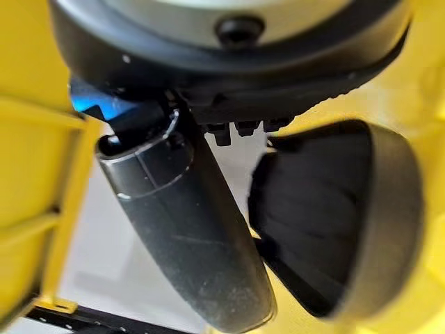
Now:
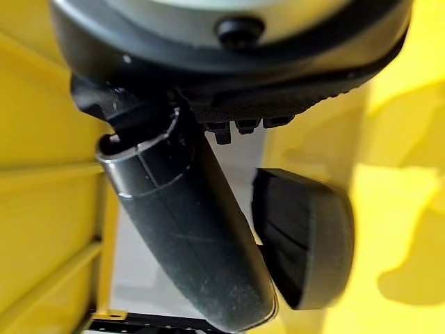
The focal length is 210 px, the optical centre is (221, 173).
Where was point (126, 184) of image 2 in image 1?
on the gripper
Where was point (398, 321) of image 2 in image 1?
out of view
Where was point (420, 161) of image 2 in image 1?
out of view
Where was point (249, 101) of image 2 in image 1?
on the gripper
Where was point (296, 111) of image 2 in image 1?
on the gripper
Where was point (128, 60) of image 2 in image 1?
on the gripper
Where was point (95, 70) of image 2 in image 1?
on the gripper
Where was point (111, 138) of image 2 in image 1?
on the gripper
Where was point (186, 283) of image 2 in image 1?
on the gripper
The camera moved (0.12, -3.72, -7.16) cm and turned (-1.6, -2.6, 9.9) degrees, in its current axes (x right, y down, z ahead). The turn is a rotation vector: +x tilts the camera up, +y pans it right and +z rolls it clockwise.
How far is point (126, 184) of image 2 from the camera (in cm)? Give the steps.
Match in image 1: it moves with the camera, so can't triangulate
Depth ~ 6.0 cm
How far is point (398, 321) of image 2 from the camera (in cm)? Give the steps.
Match in image 1: out of view, so can't triangulate
Depth ~ 14.1 cm
